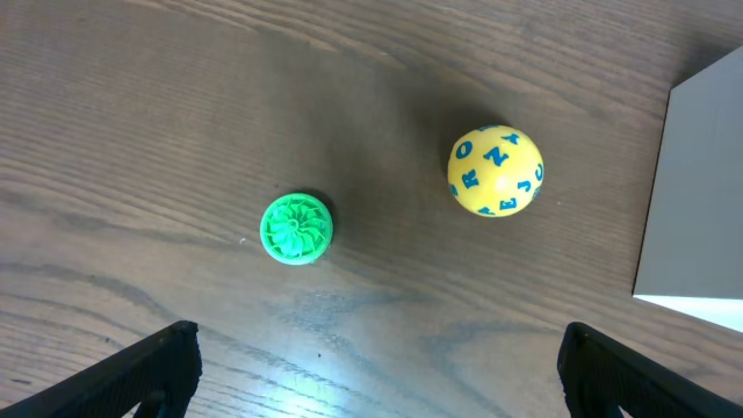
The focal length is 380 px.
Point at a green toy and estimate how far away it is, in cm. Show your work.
Pixel: (297, 221)
Endpoints: (260, 228), (332, 228)
Size in pixels = 332 - 260 = 72 px
Real size ~ 5.1 cm
Depth = focal length * real size / size in pixels = 380 * 5.1 / 72 = 26.9 cm
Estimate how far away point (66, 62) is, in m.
0.316
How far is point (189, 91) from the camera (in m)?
0.314
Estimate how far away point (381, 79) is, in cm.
32.1
